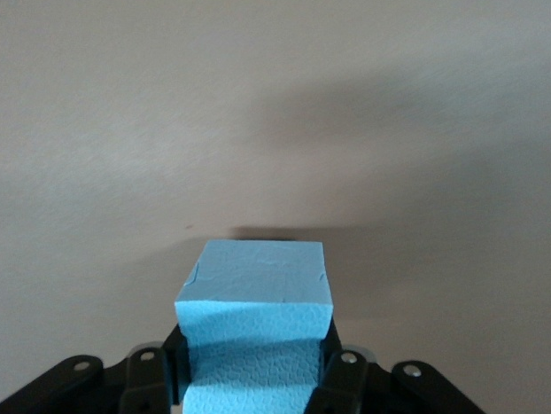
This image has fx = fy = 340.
The blue block seen at (256, 292) closer than 30 cm to the lens? -> yes
I want to know how far pixel (422, 95) is from the blue block seen at (256, 292). Use cm. -> 13.6 cm
If I'm looking through this camera, how far away is pixel (364, 279) (cm)? -> 20.2 cm
